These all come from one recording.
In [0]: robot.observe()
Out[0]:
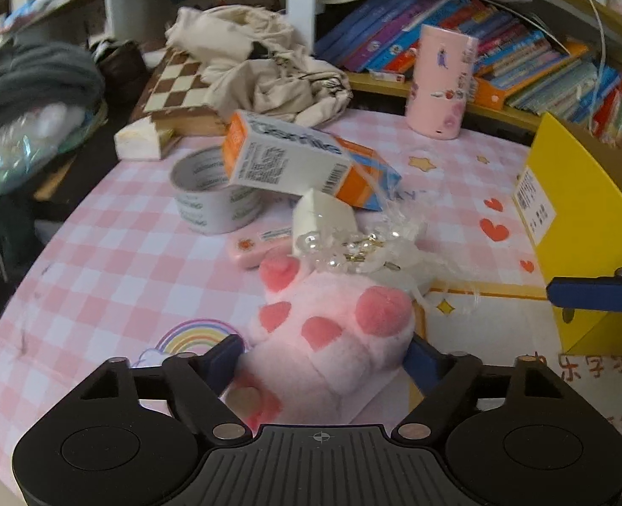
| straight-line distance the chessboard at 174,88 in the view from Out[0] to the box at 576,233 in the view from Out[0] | 0.489 meters |
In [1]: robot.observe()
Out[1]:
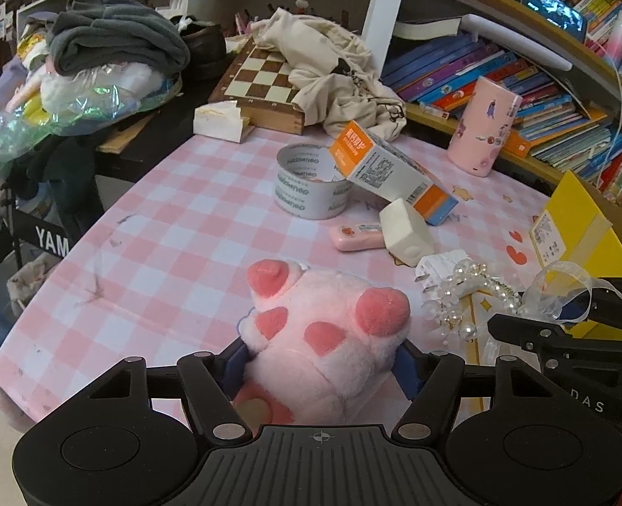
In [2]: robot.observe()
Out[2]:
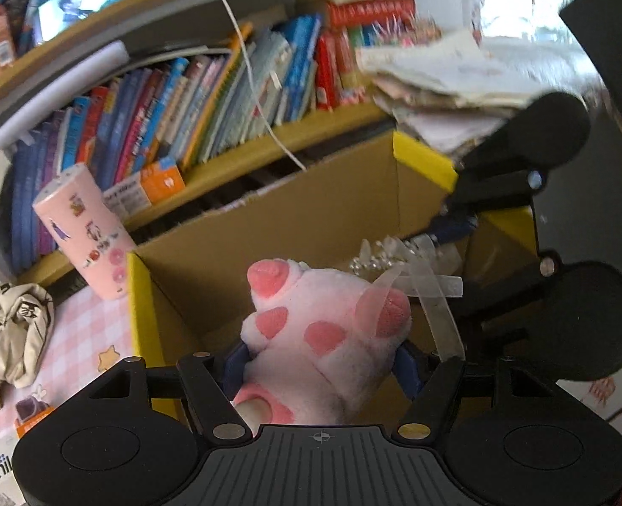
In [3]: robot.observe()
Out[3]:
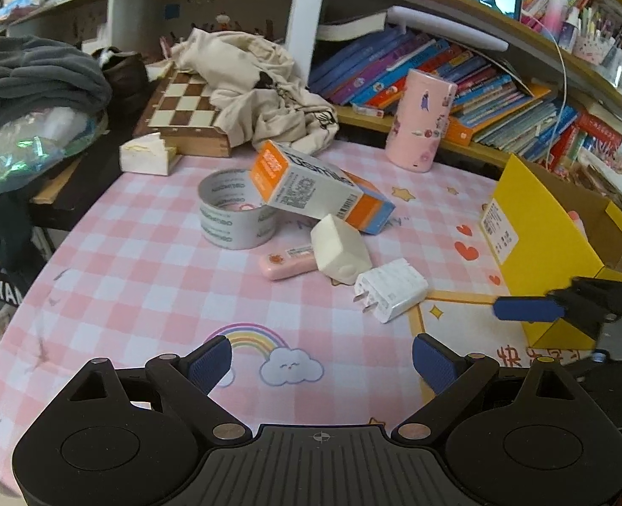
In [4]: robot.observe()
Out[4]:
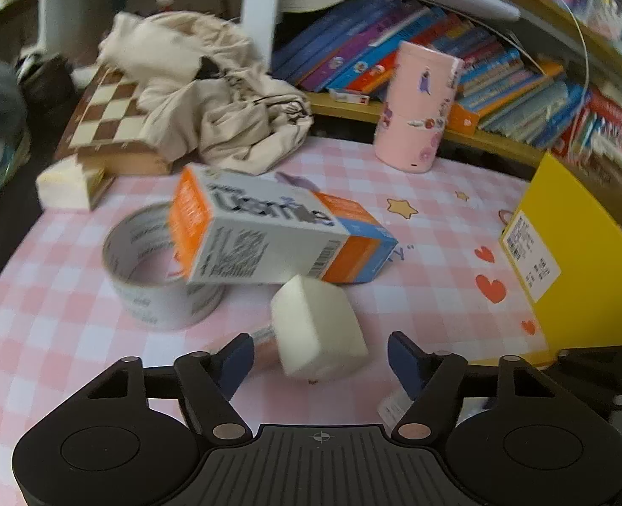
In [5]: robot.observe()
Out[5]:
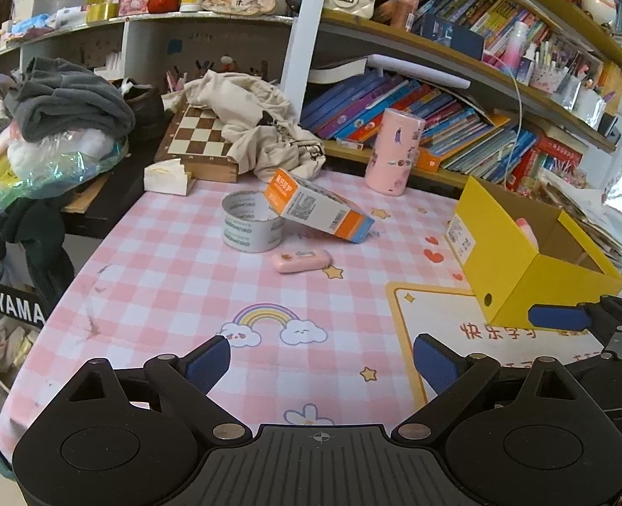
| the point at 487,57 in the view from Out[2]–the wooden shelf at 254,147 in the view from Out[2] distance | 0.478 meters |
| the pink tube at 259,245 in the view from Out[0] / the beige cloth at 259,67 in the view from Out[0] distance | 0.263 meters |
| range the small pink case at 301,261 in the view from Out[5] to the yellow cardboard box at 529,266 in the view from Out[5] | 0.259 meters |
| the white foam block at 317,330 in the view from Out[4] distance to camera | 0.156 meters |
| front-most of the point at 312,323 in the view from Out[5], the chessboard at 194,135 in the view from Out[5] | the point at 312,323 in the view from Out[5] |
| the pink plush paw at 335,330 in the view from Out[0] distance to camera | 0.117 meters |
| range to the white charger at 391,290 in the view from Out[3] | 0.249 meters |
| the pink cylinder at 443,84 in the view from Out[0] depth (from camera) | 0.349 meters |
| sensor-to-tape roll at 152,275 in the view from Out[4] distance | 0.215 meters |
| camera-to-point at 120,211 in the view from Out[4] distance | 0.262 meters |
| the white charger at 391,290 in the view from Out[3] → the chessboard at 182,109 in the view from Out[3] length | 0.372 meters |
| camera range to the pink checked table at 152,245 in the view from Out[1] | 0.253 meters |
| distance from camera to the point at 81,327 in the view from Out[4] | 0.173 meters |
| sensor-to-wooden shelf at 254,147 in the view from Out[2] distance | 0.469 meters |
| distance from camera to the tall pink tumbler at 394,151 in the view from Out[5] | 0.549 meters |
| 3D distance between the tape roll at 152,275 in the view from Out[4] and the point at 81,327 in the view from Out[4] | 0.067 meters |
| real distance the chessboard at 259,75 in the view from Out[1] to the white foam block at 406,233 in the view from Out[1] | 0.340 meters |
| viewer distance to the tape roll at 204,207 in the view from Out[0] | 0.240 meters |
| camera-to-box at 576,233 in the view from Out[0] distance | 0.191 meters |
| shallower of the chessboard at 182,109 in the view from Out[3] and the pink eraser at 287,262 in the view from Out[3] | the pink eraser |
